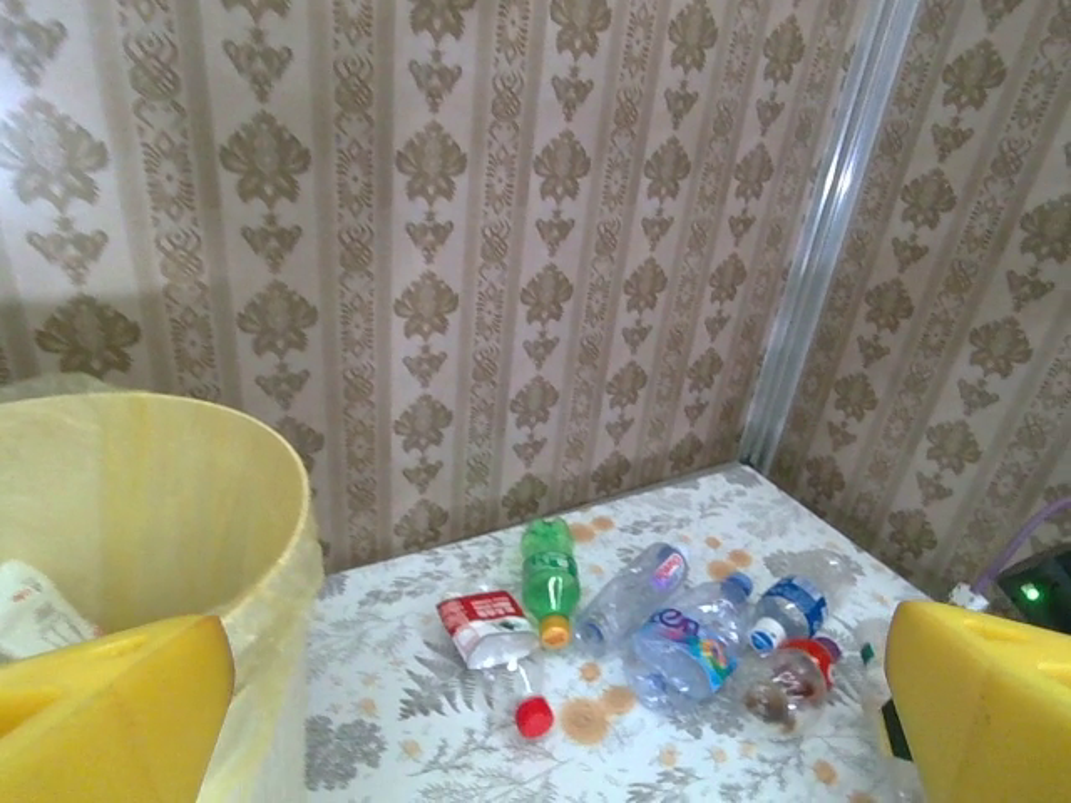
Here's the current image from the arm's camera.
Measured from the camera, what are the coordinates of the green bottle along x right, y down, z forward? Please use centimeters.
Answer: 0.7, 17.8, 67.0
